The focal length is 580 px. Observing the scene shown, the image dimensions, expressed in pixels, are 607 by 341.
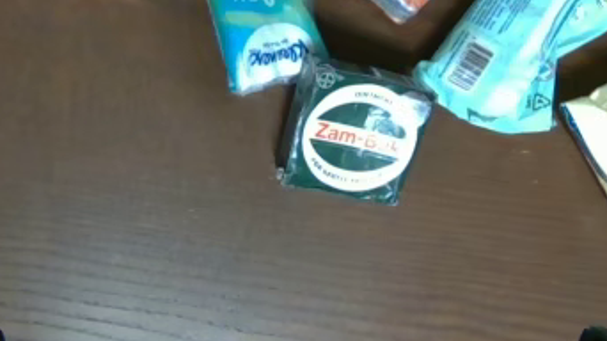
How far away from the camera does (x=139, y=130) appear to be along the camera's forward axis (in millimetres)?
297

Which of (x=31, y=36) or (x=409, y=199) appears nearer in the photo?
(x=31, y=36)

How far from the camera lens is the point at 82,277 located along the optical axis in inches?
11.60

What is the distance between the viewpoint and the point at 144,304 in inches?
11.81

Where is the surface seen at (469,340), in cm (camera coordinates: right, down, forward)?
(9.3, 9.5, 32.9)

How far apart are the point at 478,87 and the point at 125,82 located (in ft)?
0.594

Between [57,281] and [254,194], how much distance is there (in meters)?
0.110

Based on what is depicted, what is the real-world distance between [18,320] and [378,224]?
7.65 inches

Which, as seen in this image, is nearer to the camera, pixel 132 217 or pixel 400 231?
pixel 132 217

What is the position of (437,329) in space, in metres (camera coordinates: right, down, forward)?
(0.074, 0.089, 0.326)

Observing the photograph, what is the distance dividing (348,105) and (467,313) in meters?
0.144

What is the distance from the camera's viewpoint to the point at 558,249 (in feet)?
1.102

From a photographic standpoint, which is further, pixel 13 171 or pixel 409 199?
pixel 409 199

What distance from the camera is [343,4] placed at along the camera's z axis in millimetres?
312

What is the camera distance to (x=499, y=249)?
0.330m

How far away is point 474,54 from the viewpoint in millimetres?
291

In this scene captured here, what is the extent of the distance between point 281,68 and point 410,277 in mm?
137

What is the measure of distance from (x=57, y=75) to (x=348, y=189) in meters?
0.159

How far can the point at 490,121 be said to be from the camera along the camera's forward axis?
30.2 cm

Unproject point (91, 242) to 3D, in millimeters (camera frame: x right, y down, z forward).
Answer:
(-110, 37, 295)

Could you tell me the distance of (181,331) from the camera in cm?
30.3
